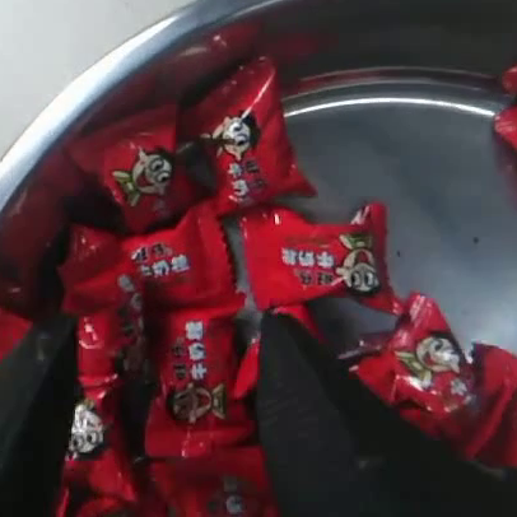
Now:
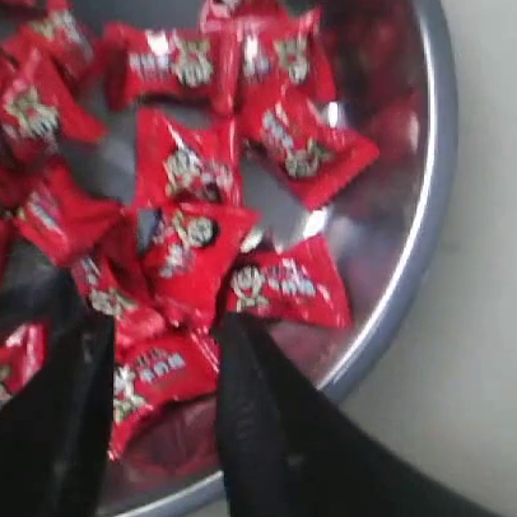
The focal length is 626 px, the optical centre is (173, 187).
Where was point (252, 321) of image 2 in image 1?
on the gripper
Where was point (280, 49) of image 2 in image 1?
out of view
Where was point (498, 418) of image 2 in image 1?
out of view
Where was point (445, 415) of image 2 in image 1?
out of view
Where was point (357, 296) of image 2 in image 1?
out of view
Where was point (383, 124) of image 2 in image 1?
out of view
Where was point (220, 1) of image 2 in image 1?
out of view
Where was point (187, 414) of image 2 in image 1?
out of view
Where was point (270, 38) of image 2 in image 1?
out of view
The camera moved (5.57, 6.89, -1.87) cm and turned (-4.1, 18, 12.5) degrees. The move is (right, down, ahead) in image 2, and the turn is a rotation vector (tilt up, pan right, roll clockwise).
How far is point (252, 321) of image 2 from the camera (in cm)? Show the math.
Match in image 1: it moves with the camera, so can't triangulate
Depth: about 11.3 cm
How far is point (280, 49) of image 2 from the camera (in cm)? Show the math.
Match in image 1: out of view, so can't triangulate
Depth: about 18.9 cm
